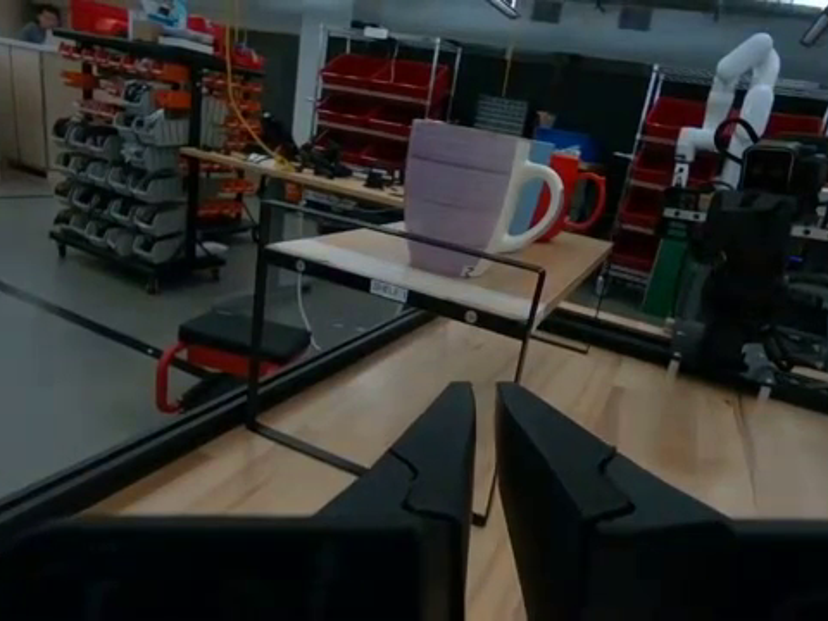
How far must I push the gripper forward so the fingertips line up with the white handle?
About 11.7 in, forward only.
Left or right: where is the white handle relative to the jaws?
The white handle? right.
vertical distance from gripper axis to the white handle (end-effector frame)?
I'd say 0.7 in up.
